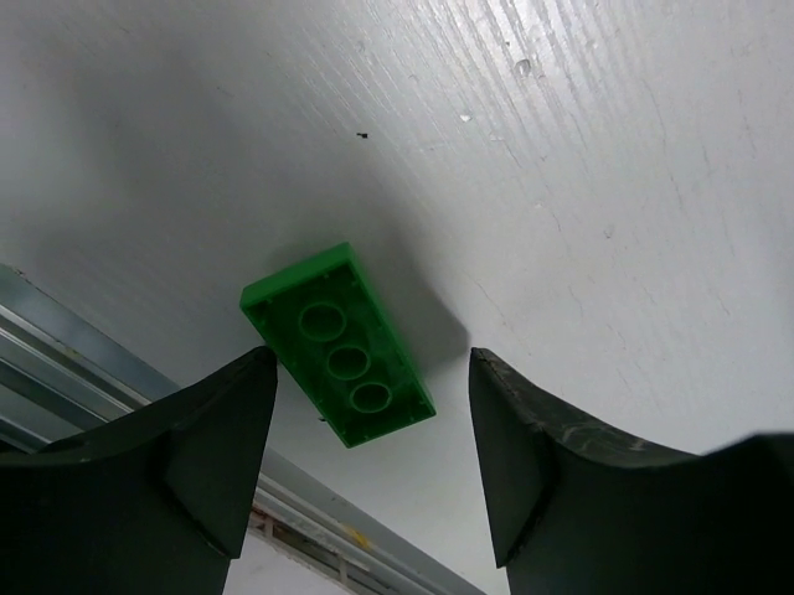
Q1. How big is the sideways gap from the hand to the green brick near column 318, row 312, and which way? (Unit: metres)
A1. It's 0.014 metres to the left.

